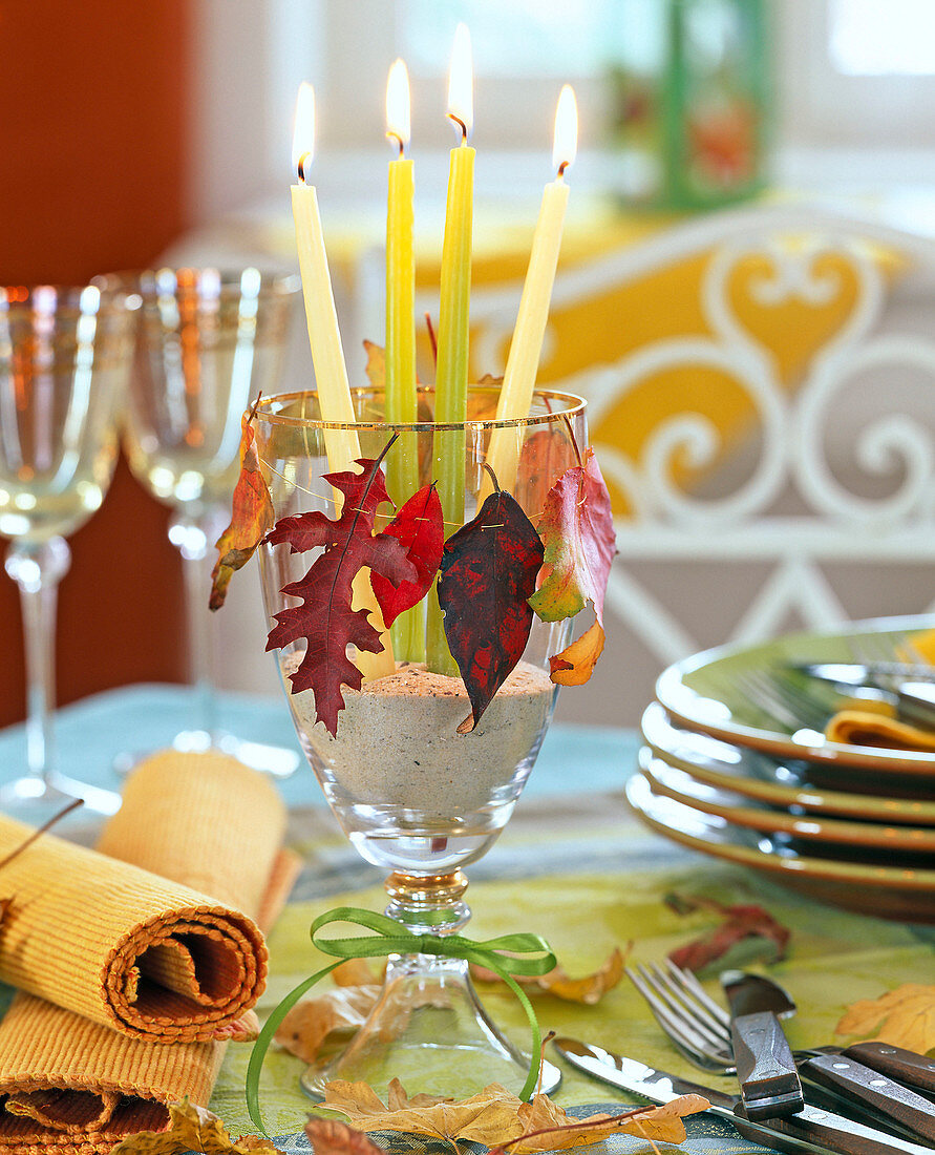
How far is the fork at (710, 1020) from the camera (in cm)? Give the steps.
Edges: (628, 968), (733, 1074)
Physical span ≈ 4.4 cm
Span in the image = √((733 - 628)² + (1074 - 968)²) = 149 px
Focal length ≈ 3410 px
Distance = focal length × physical span / span in the image = 3410 × 4.4 / 149 = 100.7 cm
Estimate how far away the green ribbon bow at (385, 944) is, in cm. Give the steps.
Edges: (252, 1049), (541, 1047)
Physical span ≈ 8.2 cm
Span in the image = √((541 - 252)² + (1049 - 1047)²) = 289 px
Distance = focal length × physical span / span in the image = 3410 × 8.2 / 289 = 96.8 cm
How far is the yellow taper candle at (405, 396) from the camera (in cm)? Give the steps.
Edges: (393, 63), (408, 661)
Physical span ≈ 16.7 cm
Span in the image = √((408 - 393)² + (661 - 63)²) = 598 px
Distance = focal length × physical span / span in the image = 3410 × 16.7 / 598 = 95.2 cm
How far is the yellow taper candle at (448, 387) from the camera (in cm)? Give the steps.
Edges: (464, 24), (440, 674)
Physical span ≈ 18.0 cm
Span in the image = √((464 - 440)² + (674 - 24)²) = 650 px
Distance = focal length × physical span / span in the image = 3410 × 18.0 / 650 = 94.4 cm
